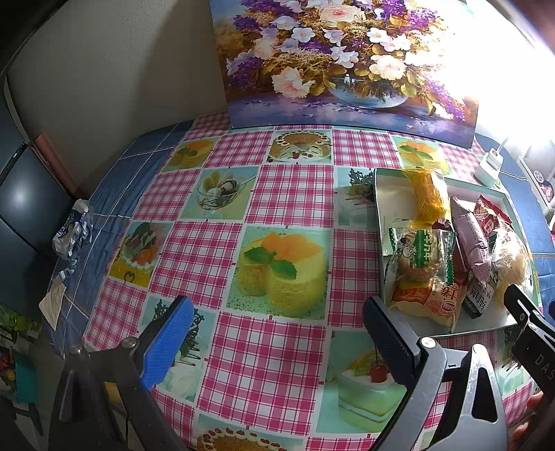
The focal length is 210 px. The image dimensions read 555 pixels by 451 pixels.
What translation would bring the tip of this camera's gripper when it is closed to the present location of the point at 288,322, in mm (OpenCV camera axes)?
(13, 56, 88)

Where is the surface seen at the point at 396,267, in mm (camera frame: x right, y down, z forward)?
(119, 29, 186)

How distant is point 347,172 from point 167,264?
31.2cm

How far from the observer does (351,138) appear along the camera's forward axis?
14.45 inches

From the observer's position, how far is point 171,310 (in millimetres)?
84

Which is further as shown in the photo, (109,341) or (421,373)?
(109,341)

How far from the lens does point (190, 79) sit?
1.461 ft

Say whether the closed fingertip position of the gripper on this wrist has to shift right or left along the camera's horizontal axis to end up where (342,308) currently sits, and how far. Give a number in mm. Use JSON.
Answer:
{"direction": "right", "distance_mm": 73}

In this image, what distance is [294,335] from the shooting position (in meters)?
0.209

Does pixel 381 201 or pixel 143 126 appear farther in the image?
pixel 143 126

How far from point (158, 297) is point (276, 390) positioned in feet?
0.643

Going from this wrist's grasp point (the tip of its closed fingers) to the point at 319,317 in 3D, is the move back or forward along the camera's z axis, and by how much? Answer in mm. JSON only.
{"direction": "forward", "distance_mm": 85}

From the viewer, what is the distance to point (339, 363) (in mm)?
185

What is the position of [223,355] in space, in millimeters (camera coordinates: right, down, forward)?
(-58, 130, 207)

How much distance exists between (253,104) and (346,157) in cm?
24.1

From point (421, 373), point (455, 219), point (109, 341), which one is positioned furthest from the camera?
point (109, 341)

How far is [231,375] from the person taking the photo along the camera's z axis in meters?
0.193

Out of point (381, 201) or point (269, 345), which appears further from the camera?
point (381, 201)

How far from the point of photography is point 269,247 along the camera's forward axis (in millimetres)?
271

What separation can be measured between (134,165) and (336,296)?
0.596 m

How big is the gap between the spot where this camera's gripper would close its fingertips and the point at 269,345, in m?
0.111

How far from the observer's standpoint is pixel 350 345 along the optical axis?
19.3 cm

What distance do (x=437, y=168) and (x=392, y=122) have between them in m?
0.139

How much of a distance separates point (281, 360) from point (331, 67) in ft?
1.607

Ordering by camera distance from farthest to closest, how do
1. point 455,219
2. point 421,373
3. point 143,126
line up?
point 143,126 > point 455,219 > point 421,373

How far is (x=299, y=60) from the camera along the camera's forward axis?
0.315 m

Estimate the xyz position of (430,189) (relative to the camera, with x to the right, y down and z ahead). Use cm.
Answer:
(19.7, -6.2, 21.5)
